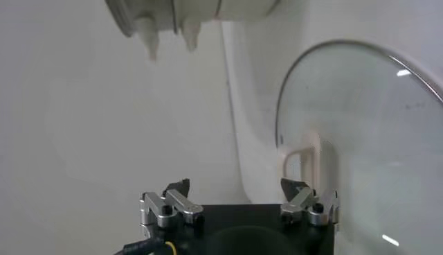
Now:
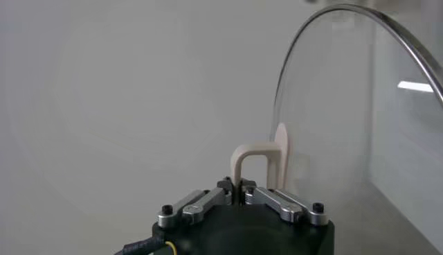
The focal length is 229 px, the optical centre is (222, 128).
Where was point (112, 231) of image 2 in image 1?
out of view
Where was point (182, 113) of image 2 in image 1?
[55, 148]
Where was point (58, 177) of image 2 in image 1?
out of view
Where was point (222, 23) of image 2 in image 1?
[97, 57]
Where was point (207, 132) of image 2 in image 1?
[86, 166]
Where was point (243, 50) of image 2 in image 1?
[121, 83]
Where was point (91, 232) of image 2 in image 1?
out of view
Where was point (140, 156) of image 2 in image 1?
out of view
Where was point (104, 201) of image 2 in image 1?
out of view
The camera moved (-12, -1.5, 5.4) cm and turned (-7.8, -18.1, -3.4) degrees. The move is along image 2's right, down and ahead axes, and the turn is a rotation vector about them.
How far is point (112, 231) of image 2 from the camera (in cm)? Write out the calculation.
Same point in image 1: out of view, so can't triangulate
Estimated depth ≈ 73.6 cm
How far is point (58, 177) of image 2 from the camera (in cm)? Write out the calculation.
Same point in image 1: out of view, so can't triangulate
Estimated depth ≈ 71.1 cm
